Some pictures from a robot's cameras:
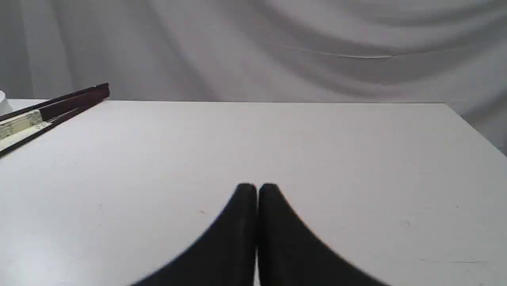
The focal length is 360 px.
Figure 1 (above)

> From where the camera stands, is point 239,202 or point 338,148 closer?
Point 239,202.
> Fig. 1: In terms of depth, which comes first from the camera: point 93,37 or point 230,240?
Point 230,240.
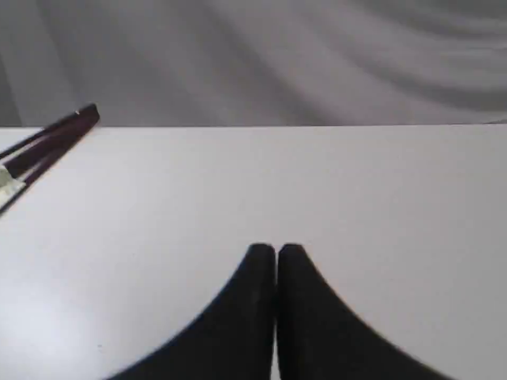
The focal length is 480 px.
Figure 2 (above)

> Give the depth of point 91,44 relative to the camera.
Around 141.0 centimeters.
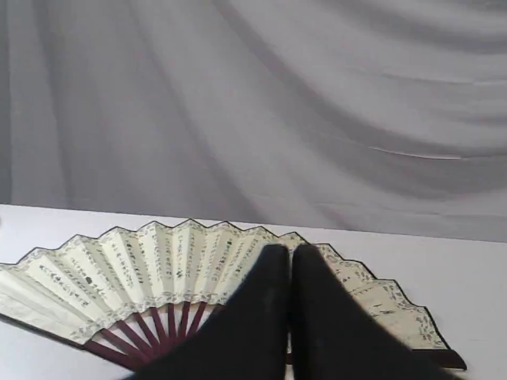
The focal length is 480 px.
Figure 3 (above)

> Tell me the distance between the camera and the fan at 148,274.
Around 66.2 centimeters.
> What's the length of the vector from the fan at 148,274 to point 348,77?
Around 98.1 centimeters.
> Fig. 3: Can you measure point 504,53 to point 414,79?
Around 26.6 centimeters.
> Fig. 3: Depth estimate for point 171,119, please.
Around 152.7 centimeters.
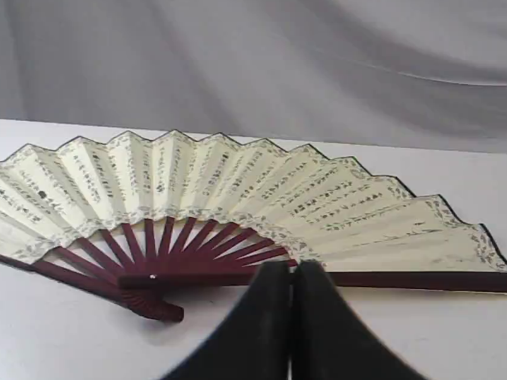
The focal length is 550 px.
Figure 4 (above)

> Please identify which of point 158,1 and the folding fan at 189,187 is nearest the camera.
The folding fan at 189,187.
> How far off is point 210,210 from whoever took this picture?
Around 53.4 centimeters.
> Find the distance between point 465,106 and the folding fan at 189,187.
Around 108.2 centimeters.
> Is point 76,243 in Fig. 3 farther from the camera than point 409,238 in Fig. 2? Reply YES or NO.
YES.
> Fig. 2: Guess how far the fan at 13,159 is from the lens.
Around 59.4 centimeters.
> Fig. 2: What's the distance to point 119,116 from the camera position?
Around 159.6 centimeters.
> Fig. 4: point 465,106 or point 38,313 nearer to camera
Point 38,313.
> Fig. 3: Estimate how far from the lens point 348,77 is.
Around 142.1 centimeters.
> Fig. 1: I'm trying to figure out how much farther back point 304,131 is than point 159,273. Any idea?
Around 52.6 centimeters.
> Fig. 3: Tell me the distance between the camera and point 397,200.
Around 157.4 centimeters.
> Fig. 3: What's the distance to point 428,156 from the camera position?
Around 149.9 centimeters.
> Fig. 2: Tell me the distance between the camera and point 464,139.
Around 58.2 centimeters.
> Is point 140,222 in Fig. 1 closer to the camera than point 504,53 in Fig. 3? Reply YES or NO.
YES.
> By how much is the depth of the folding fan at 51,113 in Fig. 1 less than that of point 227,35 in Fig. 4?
76.9 centimeters.
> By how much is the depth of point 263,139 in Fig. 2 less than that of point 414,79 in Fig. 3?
79.4 centimeters.
